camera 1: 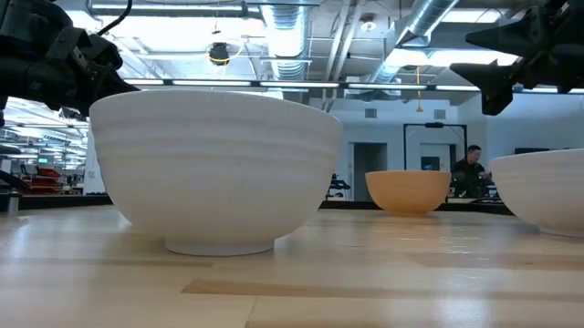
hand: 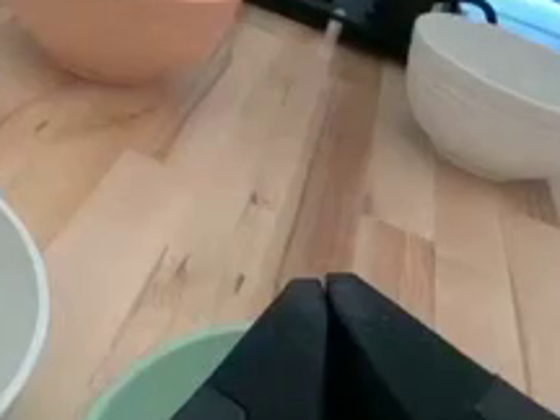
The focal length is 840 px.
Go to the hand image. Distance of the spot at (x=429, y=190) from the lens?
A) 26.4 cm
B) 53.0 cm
B)
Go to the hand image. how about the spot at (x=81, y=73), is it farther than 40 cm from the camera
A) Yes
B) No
A)
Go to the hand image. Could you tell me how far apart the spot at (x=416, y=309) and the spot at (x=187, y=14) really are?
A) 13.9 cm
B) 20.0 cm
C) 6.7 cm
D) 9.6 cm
B)
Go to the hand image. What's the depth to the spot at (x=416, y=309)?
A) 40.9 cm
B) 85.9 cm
A)
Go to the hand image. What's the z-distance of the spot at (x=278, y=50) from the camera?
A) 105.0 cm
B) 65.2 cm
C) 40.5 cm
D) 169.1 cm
B)
